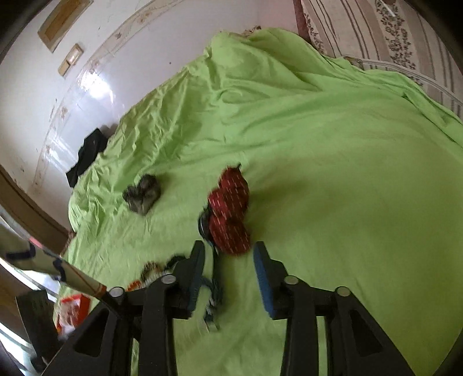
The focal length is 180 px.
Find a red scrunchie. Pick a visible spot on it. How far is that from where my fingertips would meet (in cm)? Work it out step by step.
Where the fingertips would meet: at (230, 248), depth ≈ 12.9 cm
Red scrunchie: at (230, 214), depth ≈ 16.2 cm
Forward = object depth - fingertip depth = 16.2 - 12.9 = 3.3 cm
Right of the fingertips ≈ 0.1 cm
Down from the fingertips ≈ -2.3 cm
Total distance = sqrt(forward^2 + right^2 + down^2) = sqrt(3.3^2 + 0.1^2 + (-2.3)^2) = 4.0 cm
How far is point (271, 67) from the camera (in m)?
0.26
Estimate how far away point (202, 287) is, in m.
0.18
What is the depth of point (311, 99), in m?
0.21
